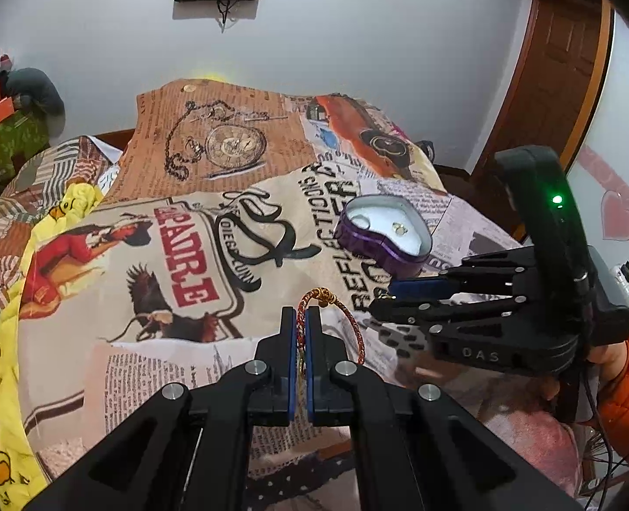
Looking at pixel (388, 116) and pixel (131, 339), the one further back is pixel (388, 116).
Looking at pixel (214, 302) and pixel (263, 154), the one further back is pixel (263, 154).
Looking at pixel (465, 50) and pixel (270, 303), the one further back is pixel (465, 50).
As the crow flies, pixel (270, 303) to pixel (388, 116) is 170.1 centimetres.
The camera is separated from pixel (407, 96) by 143.3 centimetres.
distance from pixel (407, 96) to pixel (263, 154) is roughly 143.1 centimetres
